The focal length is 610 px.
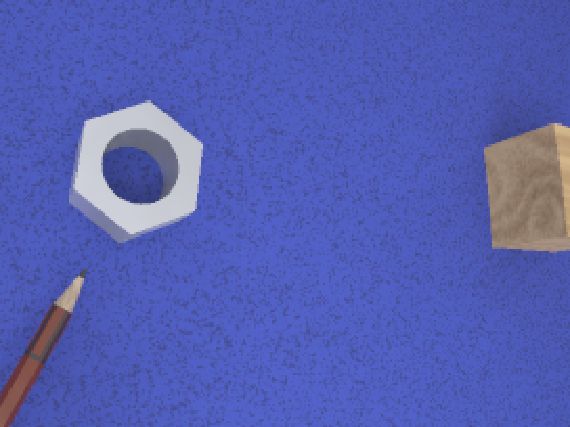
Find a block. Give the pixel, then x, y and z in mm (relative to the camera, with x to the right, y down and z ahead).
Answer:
(554, 191), at (112, -12, 236)

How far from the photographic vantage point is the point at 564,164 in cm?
23.5

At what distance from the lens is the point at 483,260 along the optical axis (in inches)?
10.45

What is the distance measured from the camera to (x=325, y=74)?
0.805 feet

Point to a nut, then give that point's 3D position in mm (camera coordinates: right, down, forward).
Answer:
[160,147], at (-41, -22, 198)

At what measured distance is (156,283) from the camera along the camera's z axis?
0.659 feet
